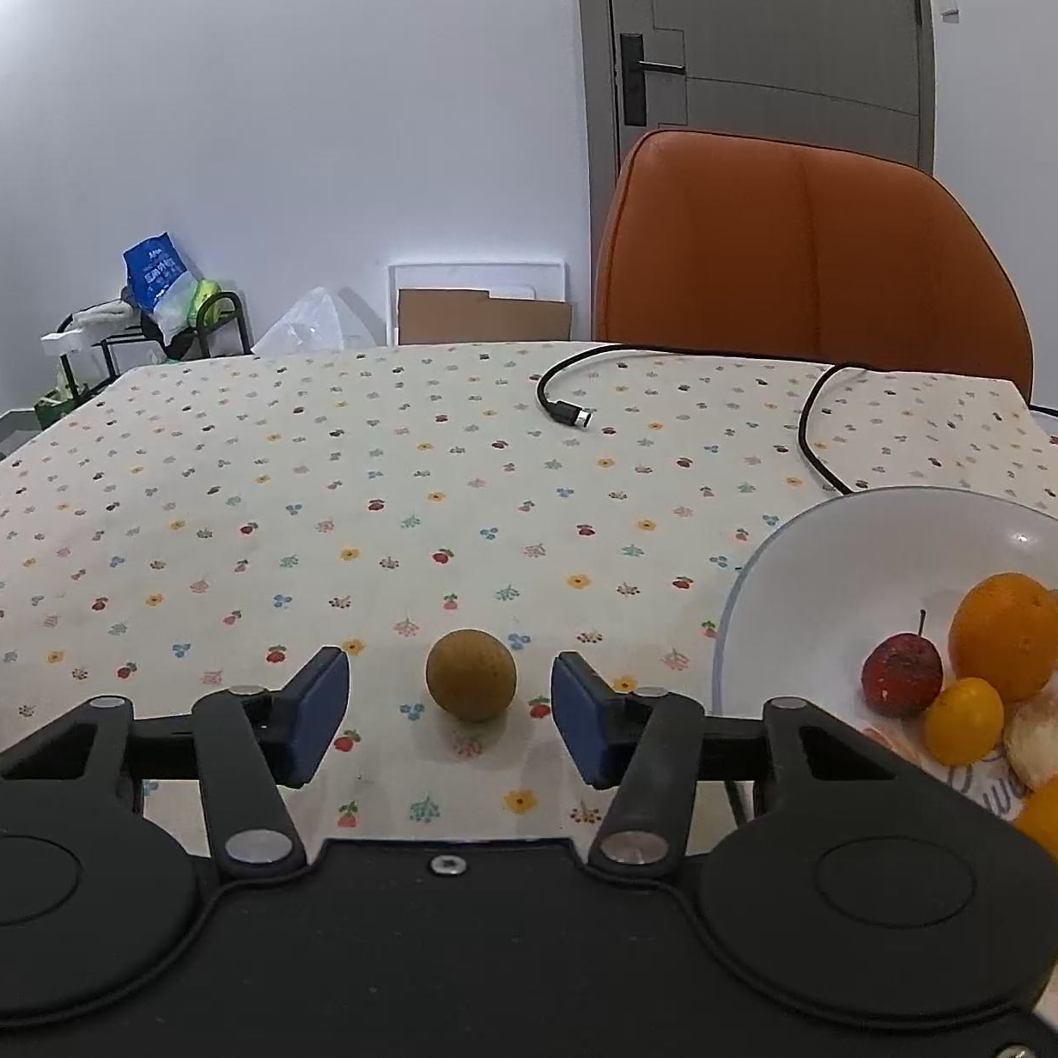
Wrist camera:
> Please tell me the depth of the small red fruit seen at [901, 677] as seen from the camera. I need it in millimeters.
Around 143 millimeters.
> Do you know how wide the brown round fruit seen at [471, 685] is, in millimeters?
That'd be about 27 millimeters.
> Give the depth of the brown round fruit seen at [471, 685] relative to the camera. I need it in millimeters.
171 millimeters or so.
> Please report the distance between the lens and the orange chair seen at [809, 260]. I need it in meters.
That's 0.498 meters.
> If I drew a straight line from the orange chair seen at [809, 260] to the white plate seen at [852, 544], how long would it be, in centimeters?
Around 45.2 centimeters.
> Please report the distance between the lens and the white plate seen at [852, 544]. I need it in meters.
Around 0.177 meters.
